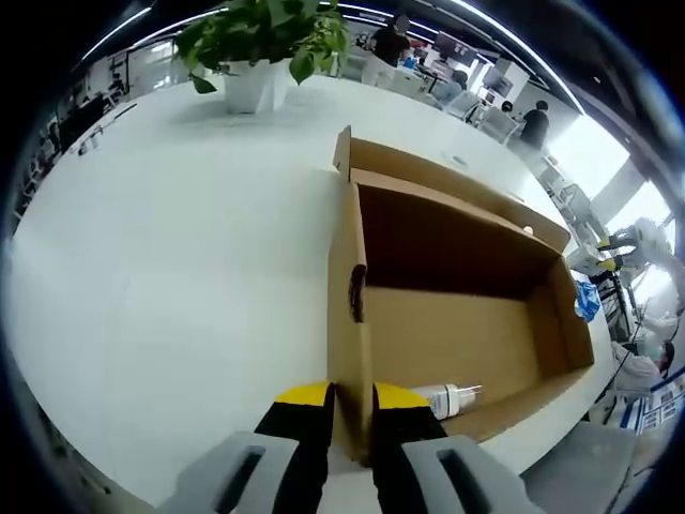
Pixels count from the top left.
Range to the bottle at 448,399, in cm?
About 14.3cm.
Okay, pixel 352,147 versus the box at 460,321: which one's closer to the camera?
The box at 460,321.
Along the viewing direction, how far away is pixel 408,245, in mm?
About 182mm.
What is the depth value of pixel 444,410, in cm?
About 13.7cm.
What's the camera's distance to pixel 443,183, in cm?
About 29.4cm.
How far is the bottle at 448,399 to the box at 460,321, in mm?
About 95mm.
